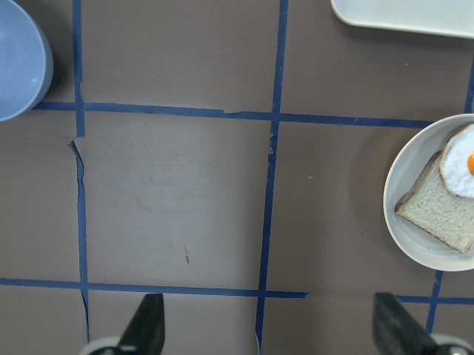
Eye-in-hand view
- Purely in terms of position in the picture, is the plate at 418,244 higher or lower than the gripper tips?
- higher
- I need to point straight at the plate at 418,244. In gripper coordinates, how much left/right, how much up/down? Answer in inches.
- right by 8.8 in and down by 2.4 in
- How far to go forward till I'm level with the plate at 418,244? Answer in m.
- 0.289 m
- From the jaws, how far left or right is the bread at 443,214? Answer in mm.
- right by 244 mm
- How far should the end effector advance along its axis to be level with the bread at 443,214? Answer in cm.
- 27.6 cm
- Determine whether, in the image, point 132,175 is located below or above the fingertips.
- above
